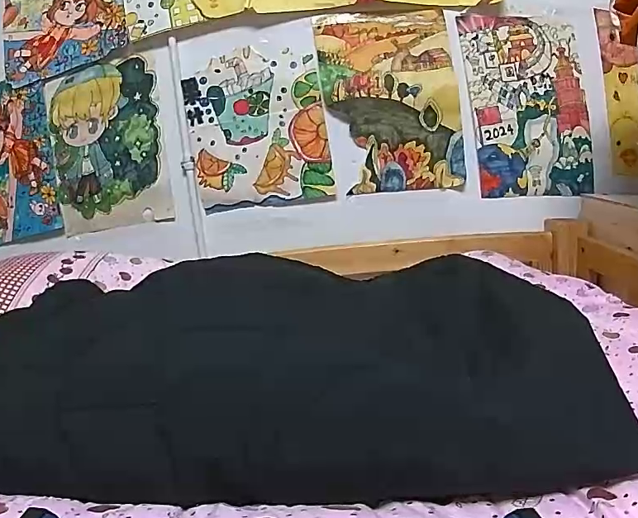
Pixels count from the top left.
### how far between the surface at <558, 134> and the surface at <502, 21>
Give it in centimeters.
24.8 centimeters

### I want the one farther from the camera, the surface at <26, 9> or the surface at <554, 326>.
the surface at <26, 9>

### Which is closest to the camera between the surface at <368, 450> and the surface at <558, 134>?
the surface at <368, 450>

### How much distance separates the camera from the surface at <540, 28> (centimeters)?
89.4 centimeters

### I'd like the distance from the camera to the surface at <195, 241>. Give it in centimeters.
99.6 centimeters

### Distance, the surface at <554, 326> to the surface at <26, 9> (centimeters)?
117.7 centimeters

